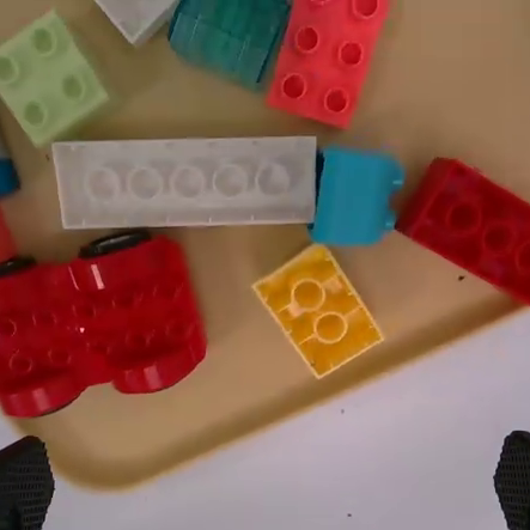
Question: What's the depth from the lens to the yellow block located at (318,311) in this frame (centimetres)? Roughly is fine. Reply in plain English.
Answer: The yellow block located at (318,311) appears at a camera distance of 19 centimetres.

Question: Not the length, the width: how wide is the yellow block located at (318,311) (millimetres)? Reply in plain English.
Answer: To grasp the yellow block located at (318,311), the gripper must open about 32 millimetres.

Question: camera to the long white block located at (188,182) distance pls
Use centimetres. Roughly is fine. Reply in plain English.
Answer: The distance between the lens and the long white block located at (188,182) is 18 centimetres.

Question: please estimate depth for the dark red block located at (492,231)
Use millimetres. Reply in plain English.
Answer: The dark red block located at (492,231) lies at roughly 177 millimetres from the camera.

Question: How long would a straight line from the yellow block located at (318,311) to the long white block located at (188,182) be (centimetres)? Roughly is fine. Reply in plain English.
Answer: The yellow block located at (318,311) and the long white block located at (188,182) are 7 centimetres apart.

